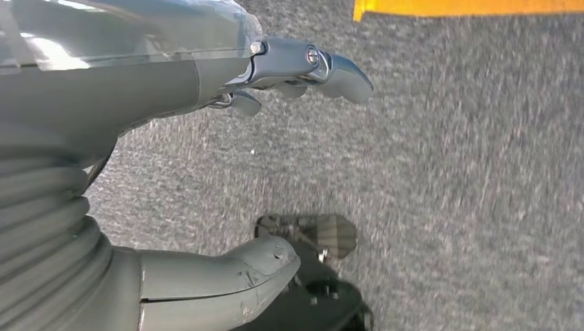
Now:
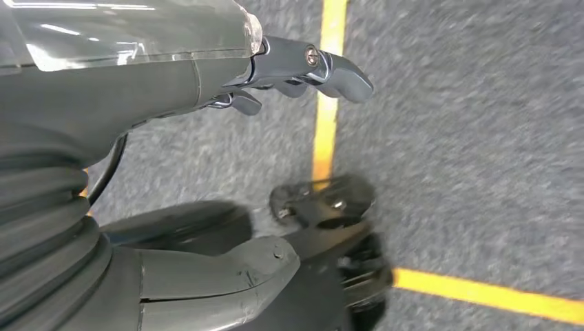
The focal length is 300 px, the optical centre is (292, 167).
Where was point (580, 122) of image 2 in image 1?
out of view
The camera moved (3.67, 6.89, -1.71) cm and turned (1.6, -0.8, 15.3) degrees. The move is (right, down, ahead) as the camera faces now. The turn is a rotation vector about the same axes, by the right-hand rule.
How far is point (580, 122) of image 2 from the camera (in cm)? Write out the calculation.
In image 1: out of view, so can't triangulate
Depth by eye ≈ 19.5 cm
